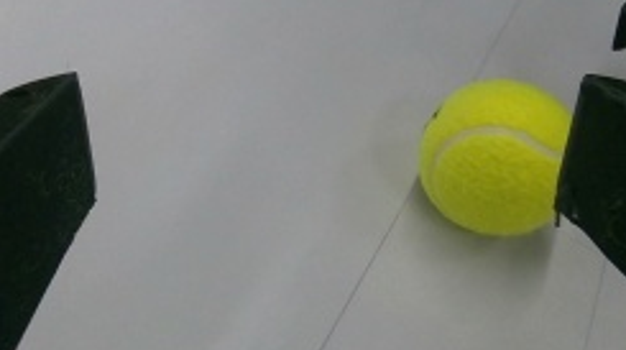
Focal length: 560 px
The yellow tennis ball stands 6.5 cm high.
